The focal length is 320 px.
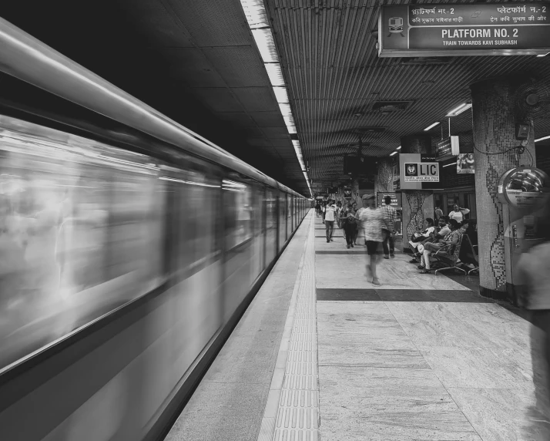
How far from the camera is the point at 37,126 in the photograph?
109cm

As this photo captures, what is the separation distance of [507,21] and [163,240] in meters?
3.85

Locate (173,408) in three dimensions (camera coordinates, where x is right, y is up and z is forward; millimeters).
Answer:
(-689, -1276, 2150)

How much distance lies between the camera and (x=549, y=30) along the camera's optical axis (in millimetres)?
3113

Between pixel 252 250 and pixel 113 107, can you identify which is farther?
pixel 252 250

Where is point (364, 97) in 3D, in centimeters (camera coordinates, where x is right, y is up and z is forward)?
(182, 249, 641)

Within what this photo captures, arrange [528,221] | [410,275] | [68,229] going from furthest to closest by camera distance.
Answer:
[410,275] > [528,221] > [68,229]

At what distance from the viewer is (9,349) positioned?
1003 mm

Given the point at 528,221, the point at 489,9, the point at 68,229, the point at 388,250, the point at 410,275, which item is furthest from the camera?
the point at 388,250

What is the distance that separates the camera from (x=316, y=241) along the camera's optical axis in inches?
544

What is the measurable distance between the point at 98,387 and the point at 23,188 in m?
0.90

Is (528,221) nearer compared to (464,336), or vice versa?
(464,336)

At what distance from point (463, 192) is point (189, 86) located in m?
19.5

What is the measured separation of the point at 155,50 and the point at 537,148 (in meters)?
16.0

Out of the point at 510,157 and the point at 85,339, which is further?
the point at 510,157

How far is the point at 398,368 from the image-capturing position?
2.90 metres

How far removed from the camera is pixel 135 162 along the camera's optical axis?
1674 millimetres

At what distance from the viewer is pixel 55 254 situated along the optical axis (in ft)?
3.90

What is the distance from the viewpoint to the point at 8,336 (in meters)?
1.00

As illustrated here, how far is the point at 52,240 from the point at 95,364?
58 centimetres

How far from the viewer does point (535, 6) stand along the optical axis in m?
3.13

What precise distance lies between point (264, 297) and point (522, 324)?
3.52 metres

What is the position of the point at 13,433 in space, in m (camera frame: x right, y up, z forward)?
(-0.83, -0.67, 1.00)
